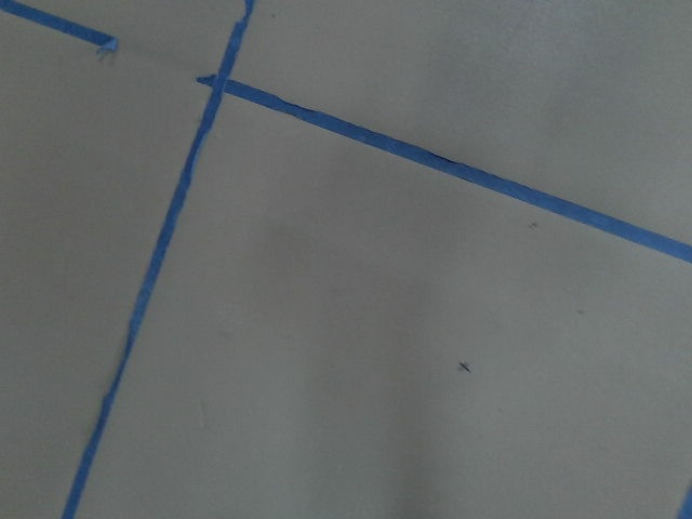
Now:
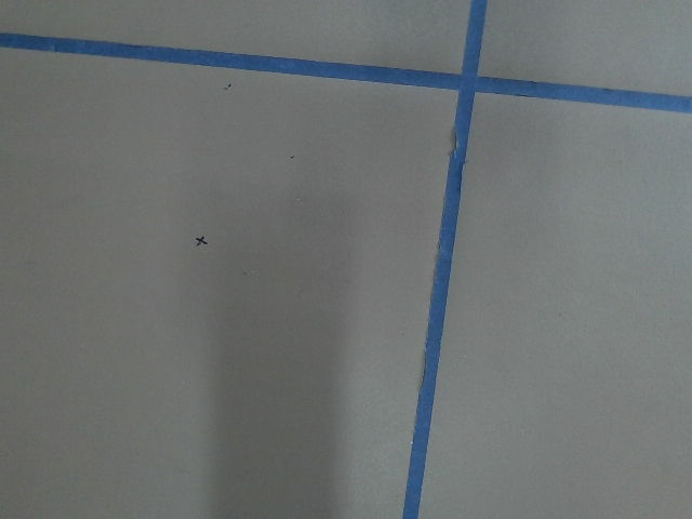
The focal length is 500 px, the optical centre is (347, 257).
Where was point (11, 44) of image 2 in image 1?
[322, 127]
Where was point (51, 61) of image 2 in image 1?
[357, 153]
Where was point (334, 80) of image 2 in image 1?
[643, 248]
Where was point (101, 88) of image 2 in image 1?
[400, 192]
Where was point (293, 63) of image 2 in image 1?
[605, 220]
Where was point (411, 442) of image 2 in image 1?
out of view
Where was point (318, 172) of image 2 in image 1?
[600, 333]
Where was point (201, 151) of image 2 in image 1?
[485, 280]
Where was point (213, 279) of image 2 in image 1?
[462, 405]
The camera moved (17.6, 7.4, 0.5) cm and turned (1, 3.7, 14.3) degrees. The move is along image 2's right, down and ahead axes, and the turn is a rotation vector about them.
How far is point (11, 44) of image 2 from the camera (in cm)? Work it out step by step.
In image 1: (322, 127)
Lens distortion: small
Corrected for the turn = (322, 127) rotated by (-1, -3.7, -14.3) degrees = (260, 150)
Shift in x = 260 - 11 = 249 px
Pixels from centre = 260 - 347 = -87 px
Depth = (focal length * move right - pixels from centre * move ahead) / shift = (500 * 17.6 - (-87) * 0.5) / 249 = (8800 - (-43.5)) / 249 = 8843.5 / 249 = 35.5 cm
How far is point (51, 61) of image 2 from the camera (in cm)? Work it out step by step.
In image 1: (357, 153)
Lens distortion: small
Corrected for the turn = (357, 153) rotated by (-1, -3.7, -14.3) degrees = (300, 167)
Shift in x = 300 - 51 = 249 px
Pixels from centre = 300 - 347 = -47 px
Depth = (focal length * move right - pixels from centre * move ahead) / shift = (500 * 17.6 - (-47) * 0.5) / 249 = (8800 - (-23.5)) / 249 = 8823.5 / 249 = 35.4 cm
